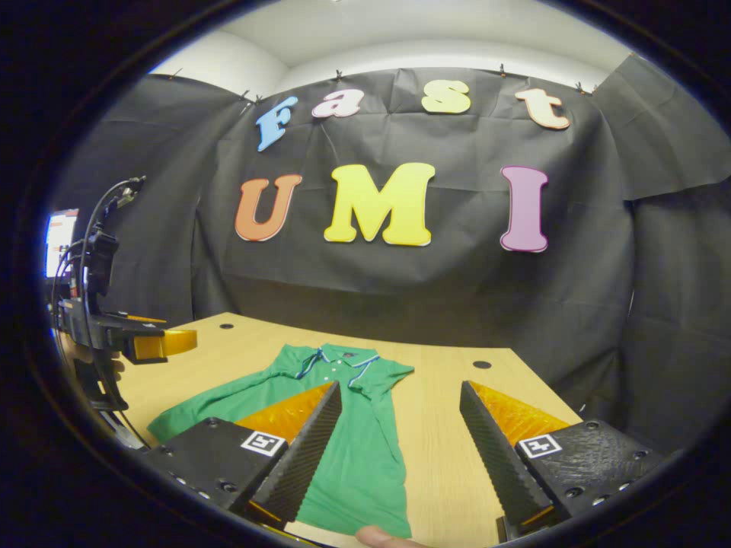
(1) How far off is the point at <505, 233> from whoever took this picture? Answer in a sentence.
Solution: The camera sees the point at <505, 233> at a depth of 61.0 centimeters.
(2) How much farther than the point at <398, 290> is the point at <269, 127> from the camera? Answer in a sentence.
Solution: Compared with the point at <398, 290>, the point at <269, 127> is farther from the lens by 22.8 centimeters.
(3) Is distance camera to the point at <432, 231> smaller than 100 centimeters?
Solution: yep
(4) depth of the point at <215, 208>
Answer in a sentence.
Solution: The point at <215, 208> lies at roughly 94.3 centimeters from the camera.
(5) Camera-to-point at <282, 408> range? Answer in a sentence.
Solution: The point at <282, 408> lies at roughly 10.7 centimeters from the camera.
(6) how far away is the point at <314, 208> from the camera in this shot
Answer in a sentence.
Solution: Relative to the camera, the point at <314, 208> sits at a depth of 81.9 centimeters.
